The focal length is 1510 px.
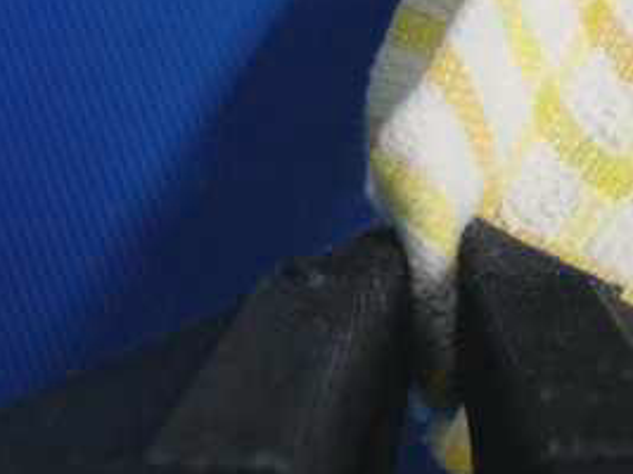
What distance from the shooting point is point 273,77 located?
0.196m

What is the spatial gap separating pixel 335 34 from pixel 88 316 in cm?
4.8

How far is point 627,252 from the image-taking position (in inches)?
7.15

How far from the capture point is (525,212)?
181mm

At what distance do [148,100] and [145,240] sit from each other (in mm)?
19

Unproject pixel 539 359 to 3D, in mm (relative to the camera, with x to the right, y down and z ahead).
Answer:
(15, 8, 101)

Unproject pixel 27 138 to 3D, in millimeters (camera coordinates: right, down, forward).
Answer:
(-37, -13, 196)

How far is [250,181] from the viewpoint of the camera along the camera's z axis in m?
0.192

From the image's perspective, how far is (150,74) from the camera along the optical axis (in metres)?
0.197

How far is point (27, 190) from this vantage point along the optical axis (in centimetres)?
19.3

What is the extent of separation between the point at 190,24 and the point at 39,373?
0.049 meters

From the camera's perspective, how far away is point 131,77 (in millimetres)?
198

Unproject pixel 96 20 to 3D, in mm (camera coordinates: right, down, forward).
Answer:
(-29, -29, 201)

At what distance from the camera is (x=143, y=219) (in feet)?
0.627

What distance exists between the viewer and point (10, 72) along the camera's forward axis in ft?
0.653
